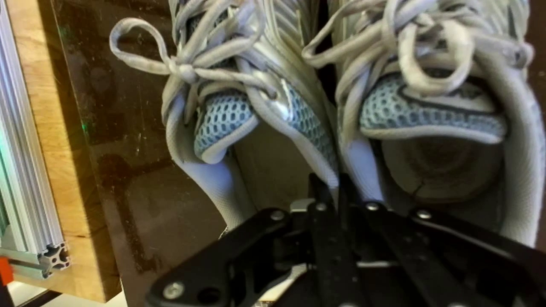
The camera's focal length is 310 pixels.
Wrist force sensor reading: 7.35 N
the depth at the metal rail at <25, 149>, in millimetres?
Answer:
383 mm.
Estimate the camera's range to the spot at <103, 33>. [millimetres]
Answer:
301 mm.
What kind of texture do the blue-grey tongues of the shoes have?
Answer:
A mesh texture
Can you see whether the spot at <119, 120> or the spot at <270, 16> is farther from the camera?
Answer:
The spot at <119, 120>.
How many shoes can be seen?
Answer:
There are two shoes.
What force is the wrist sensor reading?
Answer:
7.35 N
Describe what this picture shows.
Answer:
A black gripper is reaching toward a pair of worn, light-coloured lace-up shoes on a dark brown surface, with a metal rail and some light wood at the left.
